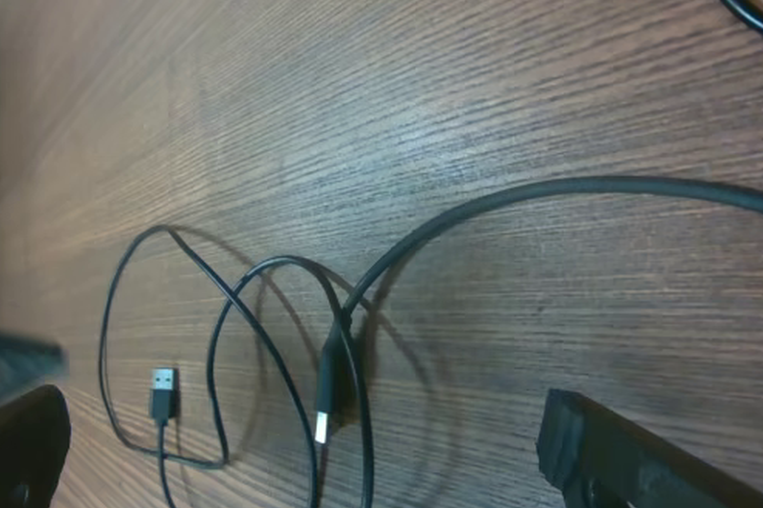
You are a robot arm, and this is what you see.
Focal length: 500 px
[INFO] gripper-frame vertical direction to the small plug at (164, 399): down
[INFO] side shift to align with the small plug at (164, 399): left 4 inches
